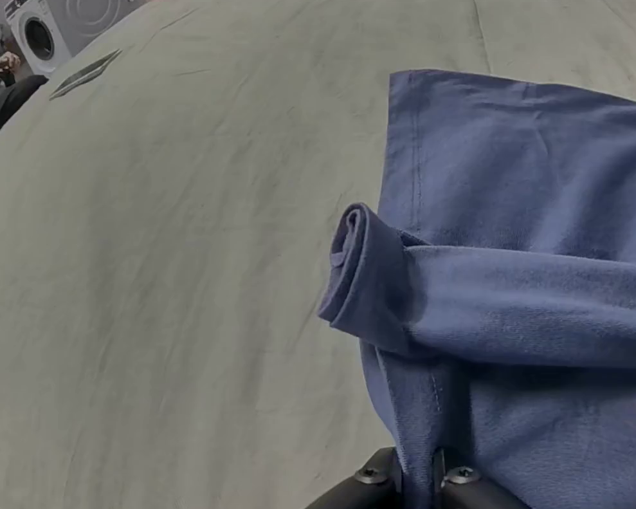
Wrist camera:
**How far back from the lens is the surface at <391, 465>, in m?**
0.09m

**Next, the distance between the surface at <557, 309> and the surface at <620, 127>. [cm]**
17cm

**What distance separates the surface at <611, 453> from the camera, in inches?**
4in

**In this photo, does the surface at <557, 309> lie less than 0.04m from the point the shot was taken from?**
no

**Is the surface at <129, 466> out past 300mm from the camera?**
no

